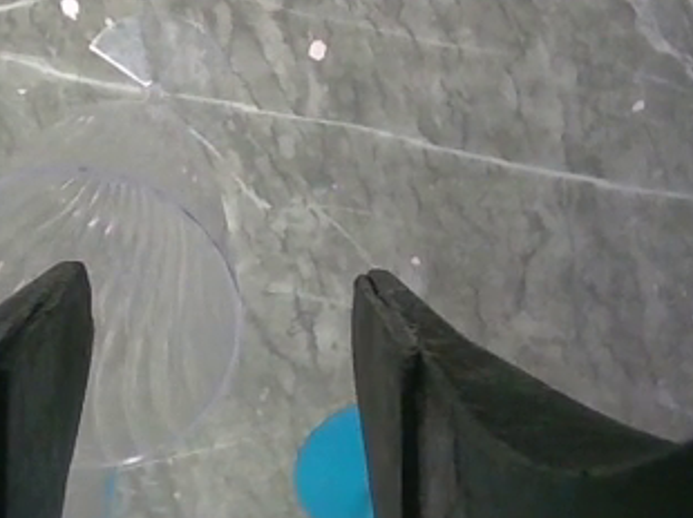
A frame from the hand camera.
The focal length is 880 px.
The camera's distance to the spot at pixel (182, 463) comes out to 16 in.
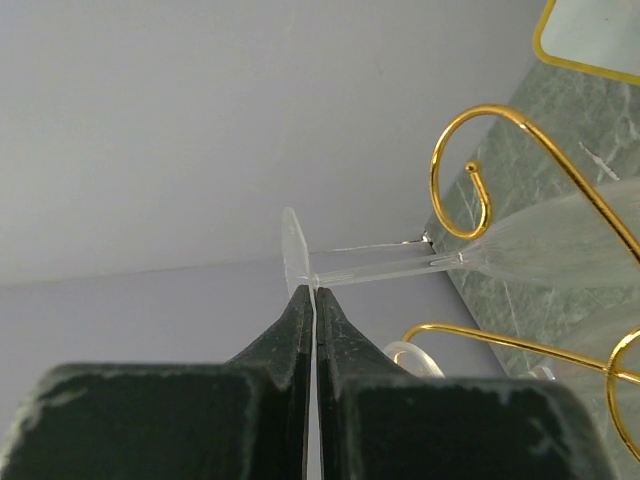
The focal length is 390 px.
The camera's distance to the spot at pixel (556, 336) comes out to 19 in.
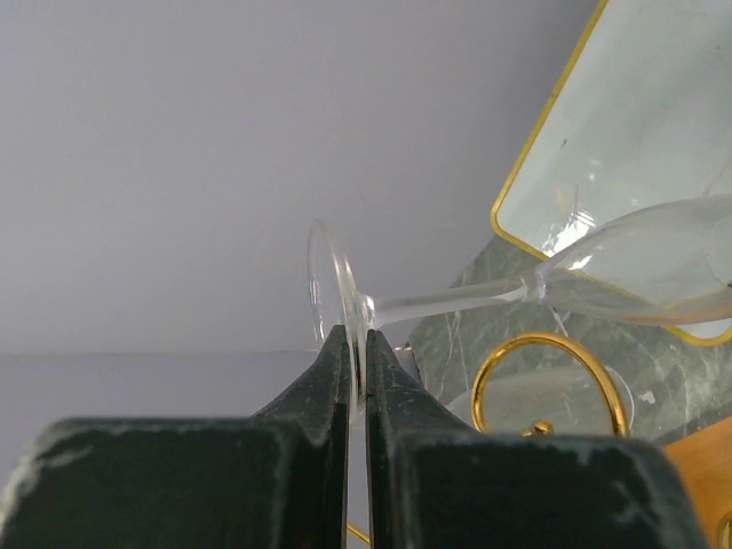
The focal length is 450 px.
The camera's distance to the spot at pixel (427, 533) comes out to 1 in.
